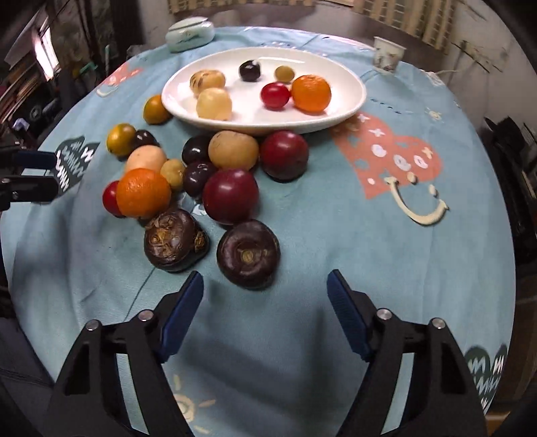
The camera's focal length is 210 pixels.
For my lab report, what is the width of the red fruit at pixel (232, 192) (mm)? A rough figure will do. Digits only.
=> 37
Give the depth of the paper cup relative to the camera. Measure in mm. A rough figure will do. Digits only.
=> 281
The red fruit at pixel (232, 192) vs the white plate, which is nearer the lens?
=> red fruit
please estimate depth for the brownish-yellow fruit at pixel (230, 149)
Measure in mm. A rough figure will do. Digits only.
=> 145
